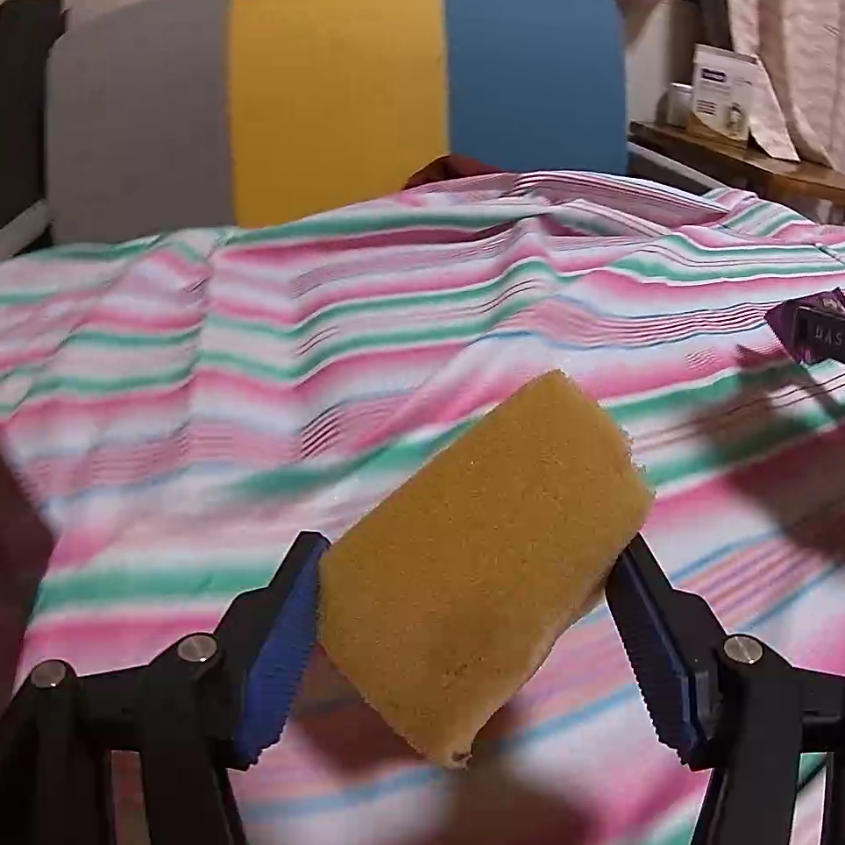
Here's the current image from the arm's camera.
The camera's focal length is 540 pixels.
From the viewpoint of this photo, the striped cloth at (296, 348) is 0.305 m away.
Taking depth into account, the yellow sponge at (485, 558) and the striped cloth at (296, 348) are 0.231 m apart.
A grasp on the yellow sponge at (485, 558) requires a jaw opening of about 0.048 m.
